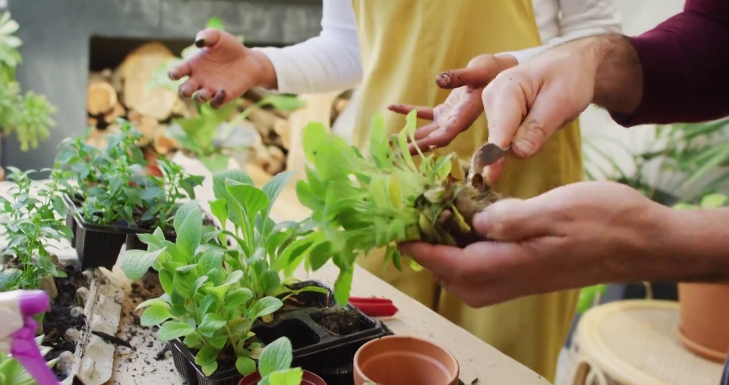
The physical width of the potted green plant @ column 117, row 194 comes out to 15.2 cm.
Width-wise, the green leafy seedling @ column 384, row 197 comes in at 16.6 cm.
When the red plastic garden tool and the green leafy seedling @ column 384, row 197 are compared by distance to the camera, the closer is the green leafy seedling.
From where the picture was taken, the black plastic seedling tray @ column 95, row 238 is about 99.3 cm away.
